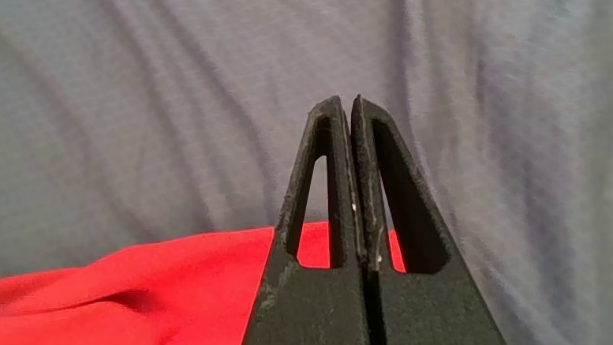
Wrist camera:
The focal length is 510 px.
Distance from point <581, 271> to point <23, 79>? (Unit: m) A rough figure will do. Digits only.
Answer: 0.32
I'm trying to figure out if point <23, 79> or point <591, 167> is closer to the camera. Which?
Answer: point <591, 167>
How far does the camera sit from point <0, 79>? (Unit: m) A rough figure will do. Digits only.
Answer: 0.31
Which is closest to the camera between point <581, 271> and point <143, 83>?
Answer: point <581, 271>
